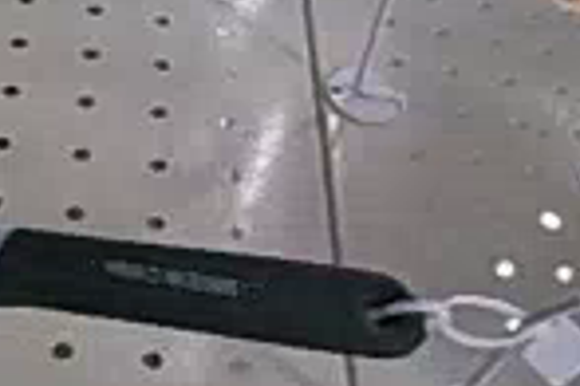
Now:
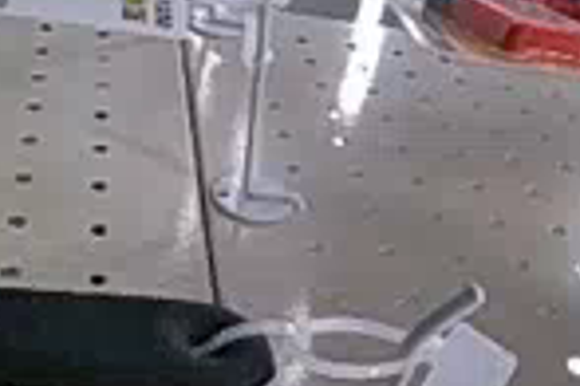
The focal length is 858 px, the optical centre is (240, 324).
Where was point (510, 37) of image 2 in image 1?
out of view
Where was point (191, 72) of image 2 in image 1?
out of view
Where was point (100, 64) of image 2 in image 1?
out of view
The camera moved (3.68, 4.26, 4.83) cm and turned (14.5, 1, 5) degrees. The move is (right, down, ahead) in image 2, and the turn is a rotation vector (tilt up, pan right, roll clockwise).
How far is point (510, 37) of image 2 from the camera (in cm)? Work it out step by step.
Same point in image 1: out of view, so can't triangulate
Estimated depth ≈ 28.5 cm
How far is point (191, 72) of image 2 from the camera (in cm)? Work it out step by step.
Same point in image 1: out of view, so can't triangulate
Estimated depth ≈ 41.9 cm
